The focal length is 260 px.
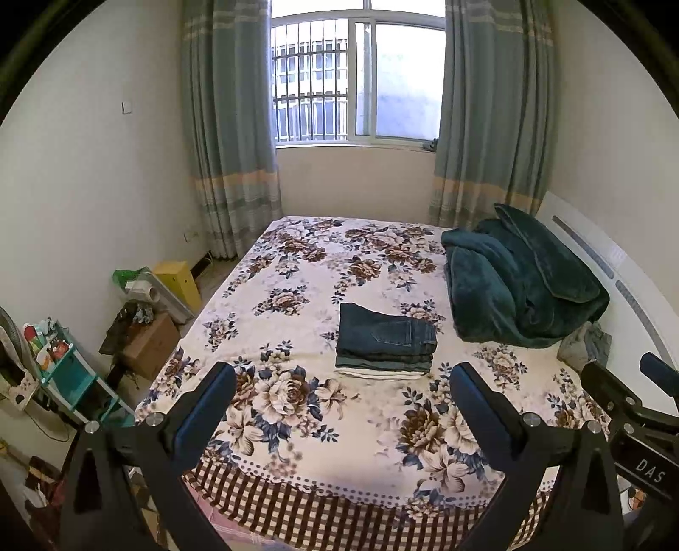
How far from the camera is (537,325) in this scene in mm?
753

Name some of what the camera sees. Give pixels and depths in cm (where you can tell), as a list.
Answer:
- dark green blanket (522, 288): 81.6 cm
- teal shelf (64, 373)
- floral bed (297, 424): 62.4 cm

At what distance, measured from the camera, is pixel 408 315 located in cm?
97.4

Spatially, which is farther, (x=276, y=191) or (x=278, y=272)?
(x=276, y=191)

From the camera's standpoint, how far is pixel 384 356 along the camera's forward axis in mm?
735

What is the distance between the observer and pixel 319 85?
57.97 inches

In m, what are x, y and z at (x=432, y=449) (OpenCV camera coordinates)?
(0.250, 0.447, 0.566)

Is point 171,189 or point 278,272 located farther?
point 171,189

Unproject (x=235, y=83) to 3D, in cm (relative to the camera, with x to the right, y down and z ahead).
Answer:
(-70.7, -136.4, 122.3)

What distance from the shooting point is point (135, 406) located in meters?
1.006

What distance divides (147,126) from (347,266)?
5.372ft

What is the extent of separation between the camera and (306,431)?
0.610m

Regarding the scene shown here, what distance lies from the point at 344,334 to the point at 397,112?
5.184 ft

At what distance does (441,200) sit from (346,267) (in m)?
0.916

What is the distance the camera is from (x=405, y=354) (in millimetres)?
722

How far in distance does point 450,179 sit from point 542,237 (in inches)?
31.38

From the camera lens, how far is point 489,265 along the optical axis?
93.8 cm

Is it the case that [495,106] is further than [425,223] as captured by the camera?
No
